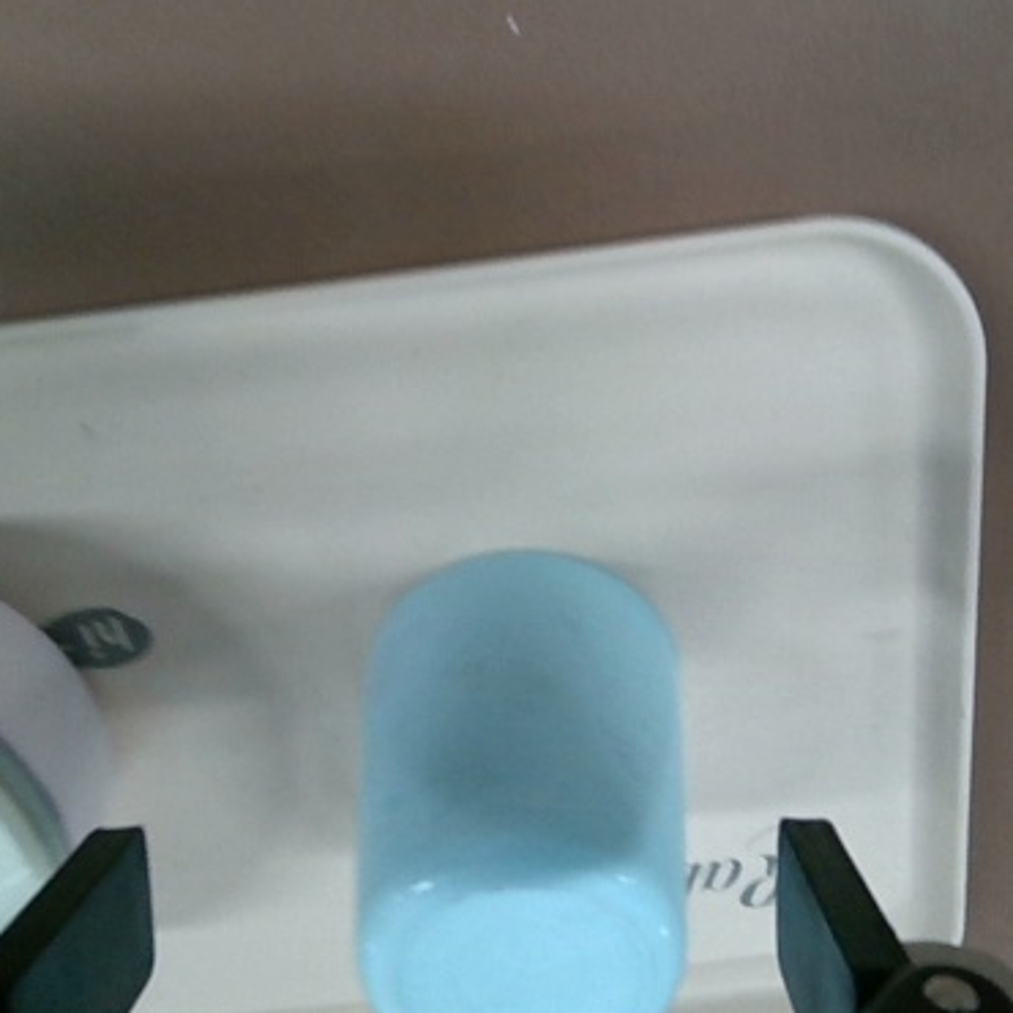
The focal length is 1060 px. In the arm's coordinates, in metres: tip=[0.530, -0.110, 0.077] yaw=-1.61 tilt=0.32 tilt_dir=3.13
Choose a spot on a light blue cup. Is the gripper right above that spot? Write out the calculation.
Light blue cup: pixel (522, 774)
Spot straight below the gripper: (473, 768)
Error right in the picture ≈ 0.008 m
Error up in the picture ≈ -0.002 m
Picture right, in the arm's axes = (cos(yaw), sin(yaw)) = (cos(-1.61), sin(-1.61)) = (-0.039, -0.999)
Picture up, in the arm's axes = (-sin(yaw), cos(yaw)) = (0.999, -0.039)
Move = error right × picture right + error up × picture up = 0.008 × (-0.039, -0.999) + (-0.002) × (0.999, -0.039) = (-0.002, -0.008) m
Target = tip + move = (0.530, -0.110) + (-0.002, -0.008) = (0.528, -0.118) m
Distance to move = √((-0.002)² + (-0.008)²) = 0.008 m
Lined up (within 0.02 m)? 0.008 < 0.02, so yes
